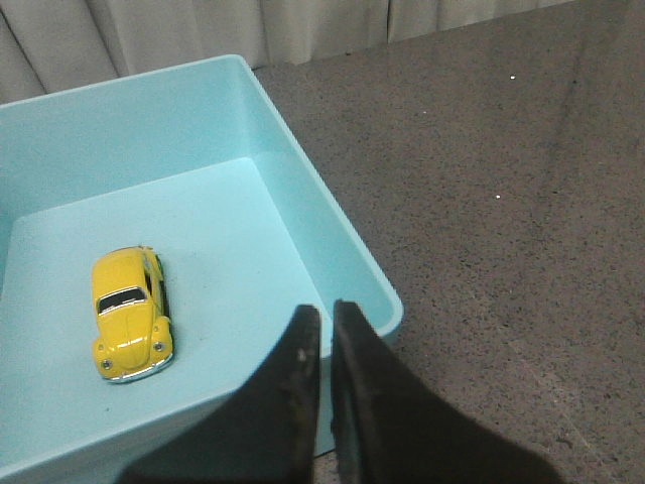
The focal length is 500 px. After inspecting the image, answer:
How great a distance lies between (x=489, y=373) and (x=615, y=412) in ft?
0.221

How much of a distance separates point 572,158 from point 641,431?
0.848ft

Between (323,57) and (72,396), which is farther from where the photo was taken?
(323,57)

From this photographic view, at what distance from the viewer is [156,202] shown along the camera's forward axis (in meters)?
0.448

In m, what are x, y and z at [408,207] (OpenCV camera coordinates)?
(0.073, -0.012, 0.423)

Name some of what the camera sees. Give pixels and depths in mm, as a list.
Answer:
- open blue box (333, 258): 289 mm
- yellow beetle (130, 328): 306 mm

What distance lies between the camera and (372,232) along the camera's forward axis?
0.403 metres

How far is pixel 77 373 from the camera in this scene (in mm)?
322

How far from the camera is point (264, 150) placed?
1.346 feet

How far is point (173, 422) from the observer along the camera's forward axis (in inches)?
7.44

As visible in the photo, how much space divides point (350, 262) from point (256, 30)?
1.523 ft

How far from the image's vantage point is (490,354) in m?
0.310

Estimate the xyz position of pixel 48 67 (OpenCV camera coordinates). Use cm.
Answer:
(-31.3, -17.7, 57.3)

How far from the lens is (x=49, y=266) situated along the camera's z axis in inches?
15.66

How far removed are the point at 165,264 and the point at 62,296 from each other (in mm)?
76

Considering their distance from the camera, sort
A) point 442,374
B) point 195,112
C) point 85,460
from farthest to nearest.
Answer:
point 195,112, point 442,374, point 85,460

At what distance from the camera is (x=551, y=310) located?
1.086ft

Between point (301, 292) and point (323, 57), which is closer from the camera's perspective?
point (301, 292)
